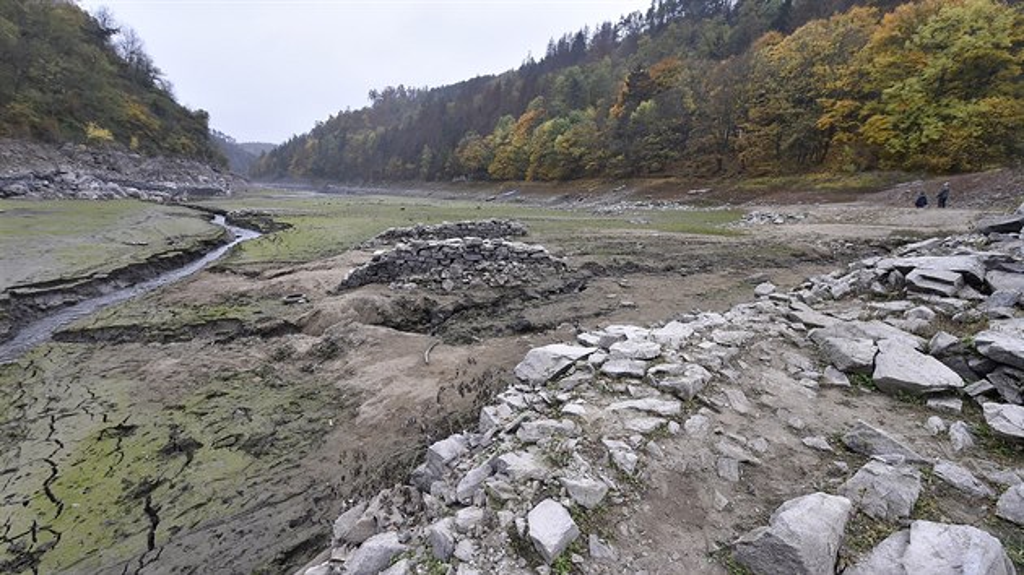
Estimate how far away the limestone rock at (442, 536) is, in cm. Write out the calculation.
Edges: (442, 518), (442, 560)
True size ≈ 27.8 cm
Size in pixels = 560 - 518 = 42 px
Focal length ≈ 430 px
Depth = focal length * true size / size in pixels = 430 * 27.8 / 42 = 284.6 cm
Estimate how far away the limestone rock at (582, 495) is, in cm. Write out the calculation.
Edges: (561, 480), (608, 491)
True size ≈ 34.9 cm
Size in pixels = sqrt((608 - 561)^2 + (491 - 480)^2) = 48 px
Depth = focal length * true size / size in pixels = 430 * 34.9 / 48 = 312.6 cm
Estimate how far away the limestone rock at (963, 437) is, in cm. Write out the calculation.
Edges: (953, 422), (967, 449)
True size ≈ 26.5 cm
Size in pixels = sqrt((967 - 953)^2 + (449 - 422)^2) = 30 px
Depth = focal length * true size / size in pixels = 430 * 26.5 / 30 = 379.8 cm
